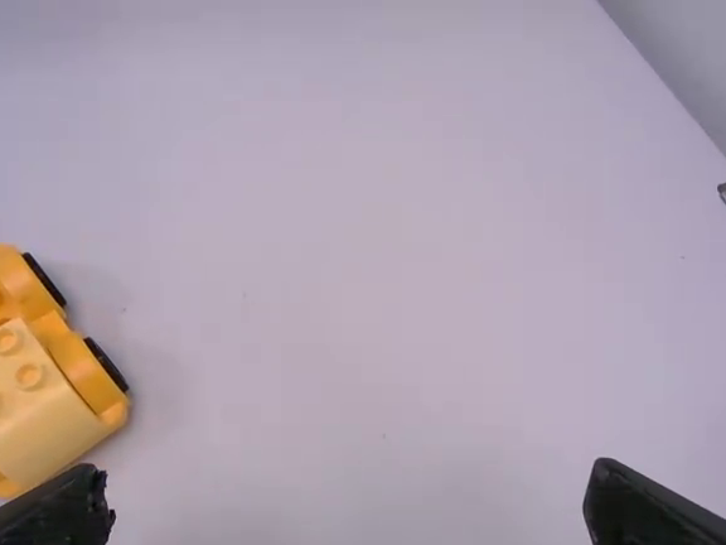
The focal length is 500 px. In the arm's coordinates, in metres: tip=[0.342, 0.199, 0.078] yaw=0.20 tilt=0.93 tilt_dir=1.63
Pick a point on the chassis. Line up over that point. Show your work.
Chassis: pixel (14, 288)
Where the gripper would land: (296, 524)
Error right in the image ≈ -0.115 m
Error up in the image ≈ 0.081 m
Image right, in the arm's axes = (cos(yaw), sin(yaw)) = (cos(0.20), sin(0.20)) = (0.980, 0.199)
Image up, in the arm's axes = (-sin(yaw), cos(yaw)) = (-0.199, 0.980)
Move = error right × image right + error up × image up = -0.115 × (0.980, 0.199) + 0.081 × (-0.199, 0.980) = (-0.129, 0.056) m
Target = tip + move = (0.342, 0.199) + (-0.129, 0.056) = (0.213, 0.255) m
Distance to move = √((-0.129)² + 0.056²) = 0.141 m
Already lined up (within 0.02 m)? 0.141 ≥ 0.02, so no
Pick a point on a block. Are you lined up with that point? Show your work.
Block: pixel (27, 423)
Where the gripper would land: (296, 524)
Error right in the image ≈ -0.094 m
Error up in the image ≈ 0.028 m
Image right, in the arm's axes = (cos(yaw), sin(yaw)) = (cos(0.20), sin(0.20)) = (0.980, 0.199)
Image up, in the arm's axes = (-sin(yaw), cos(yaw)) = (-0.199, 0.980)
Move = error right × image right + error up × image up = -0.094 × (0.980, 0.199) + 0.028 × (-0.199, 0.980) = (-0.098, 0.009) m
Target = tip + move = (0.342, 0.199) + (-0.098, 0.009) = (0.244, 0.208) m
Distance to move = √((-0.098)² + 0.009²) = 0.098 m
Lined up (within 0.02 m)? 0.098 ≥ 0.02, so no
